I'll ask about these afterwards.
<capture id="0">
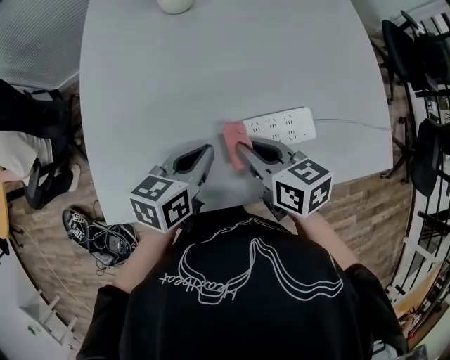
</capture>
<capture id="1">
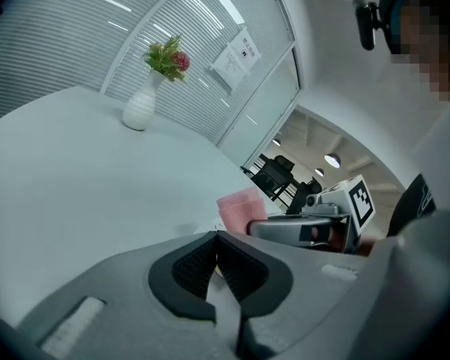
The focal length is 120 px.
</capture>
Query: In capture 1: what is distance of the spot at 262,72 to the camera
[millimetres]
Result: Its depth is about 956 millimetres.
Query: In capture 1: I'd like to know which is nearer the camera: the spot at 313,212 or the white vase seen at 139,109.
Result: Going with the spot at 313,212.
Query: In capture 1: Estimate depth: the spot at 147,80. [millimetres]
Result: 254 millimetres.
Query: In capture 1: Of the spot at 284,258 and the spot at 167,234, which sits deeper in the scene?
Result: Farther: the spot at 167,234
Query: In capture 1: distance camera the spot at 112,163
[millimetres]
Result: Approximately 166 millimetres.
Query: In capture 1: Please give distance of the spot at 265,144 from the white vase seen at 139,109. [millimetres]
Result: About 1986 millimetres apart.
